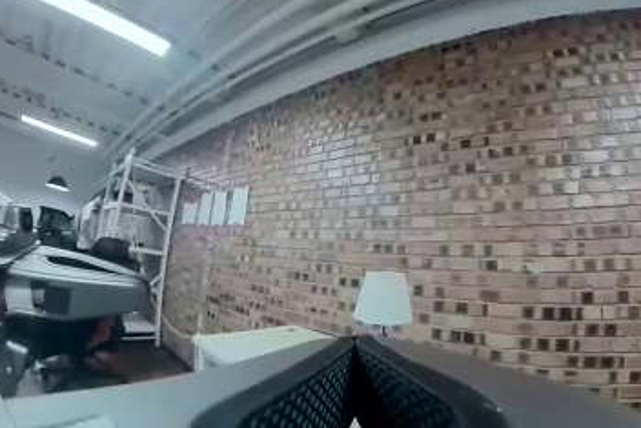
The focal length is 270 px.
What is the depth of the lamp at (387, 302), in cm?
94.8
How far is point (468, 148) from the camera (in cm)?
119.6
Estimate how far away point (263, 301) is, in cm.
167.0
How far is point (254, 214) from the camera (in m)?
1.91
